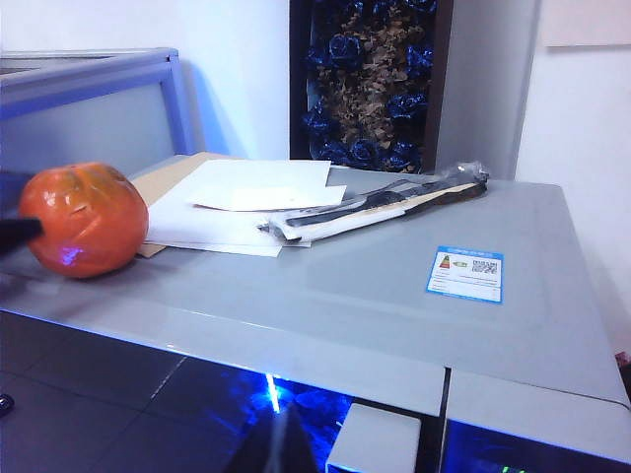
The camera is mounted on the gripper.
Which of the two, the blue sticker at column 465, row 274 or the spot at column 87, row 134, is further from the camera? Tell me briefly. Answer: The spot at column 87, row 134, by depth.
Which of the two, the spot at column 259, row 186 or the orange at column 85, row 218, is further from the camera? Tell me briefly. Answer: The spot at column 259, row 186, by depth.
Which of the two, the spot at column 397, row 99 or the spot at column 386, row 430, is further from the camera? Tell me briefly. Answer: The spot at column 397, row 99, by depth.
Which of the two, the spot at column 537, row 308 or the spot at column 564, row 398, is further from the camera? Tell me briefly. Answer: The spot at column 537, row 308, by depth.
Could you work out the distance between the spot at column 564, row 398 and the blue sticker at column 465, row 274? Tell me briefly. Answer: About 10.5 centimetres apart.
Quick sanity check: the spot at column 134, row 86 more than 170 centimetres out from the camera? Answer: no
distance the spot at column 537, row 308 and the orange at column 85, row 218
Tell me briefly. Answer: Best guess: 27.4 centimetres.
